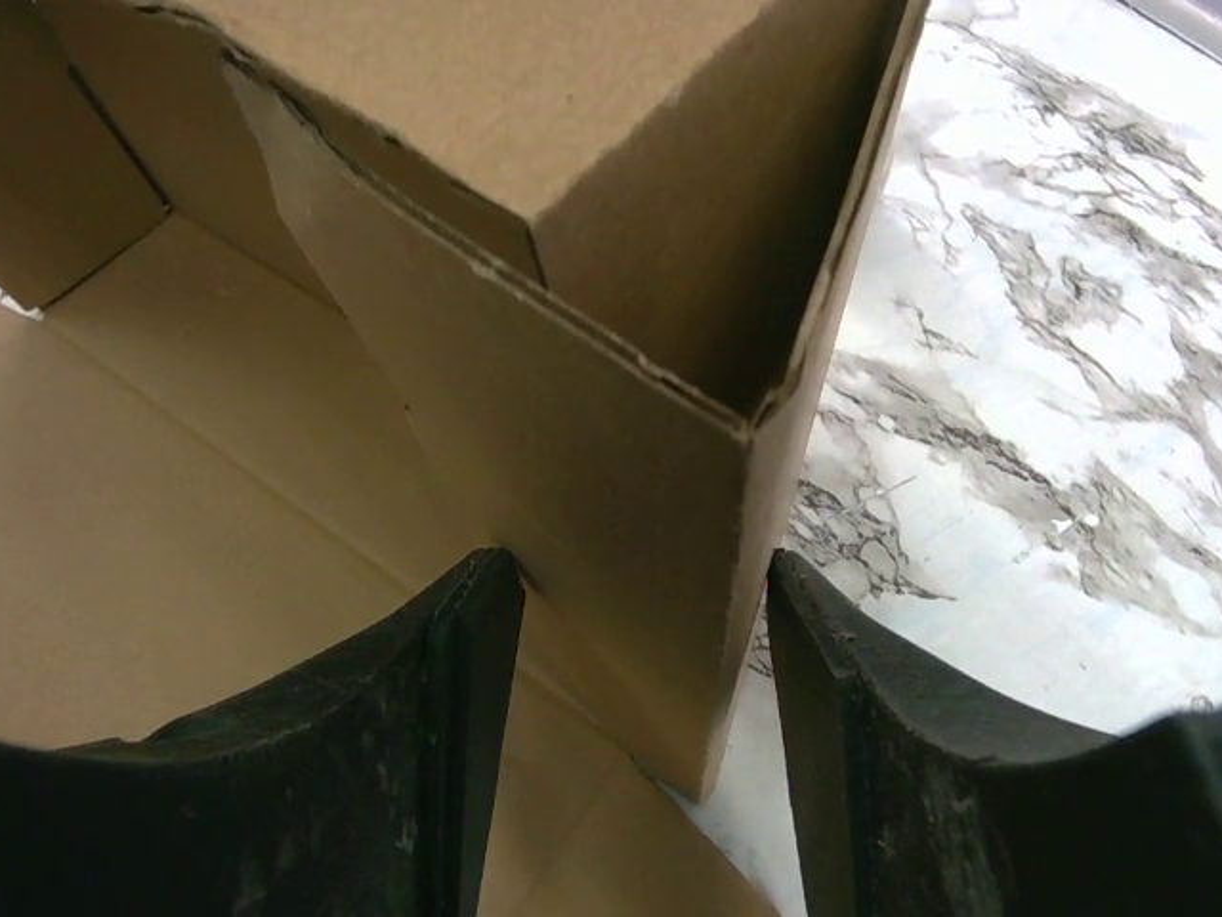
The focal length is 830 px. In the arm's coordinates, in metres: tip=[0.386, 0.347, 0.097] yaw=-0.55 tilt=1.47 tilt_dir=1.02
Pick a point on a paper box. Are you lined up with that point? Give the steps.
Paper box: at (138, 524)
Going straight down, the gripper lands at: (642, 708)
Error right in the image ≈ -0.150 m
Error up in the image ≈ 0.053 m
Image right, in the arm's axes = (cos(yaw), sin(yaw)) = (cos(-0.55), sin(-0.55)) = (0.853, -0.523)
Image up, in the arm's axes = (-sin(yaw), cos(yaw)) = (0.523, 0.853)
Move = error right * image right + error up * image up = -0.150 * (0.853, -0.523) + 0.053 * (0.523, 0.853) = (-0.100, 0.124) m
New position = tip + move = (0.386, 0.347) + (-0.100, 0.124) = (0.286, 0.471) m
Length of the move = sqrt((-0.100)^2 + 0.124^2) = 0.159 m
Lined up (within 0.02 m)? 0.159 >= 0.02, so no
